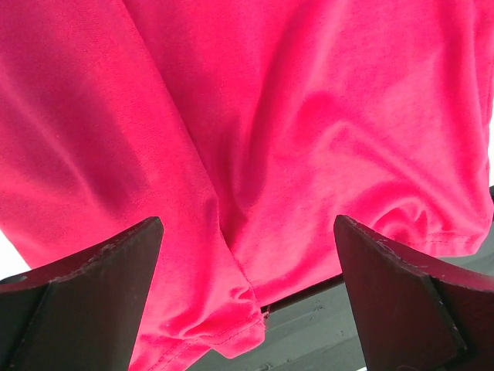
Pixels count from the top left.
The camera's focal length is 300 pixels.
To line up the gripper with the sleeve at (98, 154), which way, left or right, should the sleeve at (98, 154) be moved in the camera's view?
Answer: right
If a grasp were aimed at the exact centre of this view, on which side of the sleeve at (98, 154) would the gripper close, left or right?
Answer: right
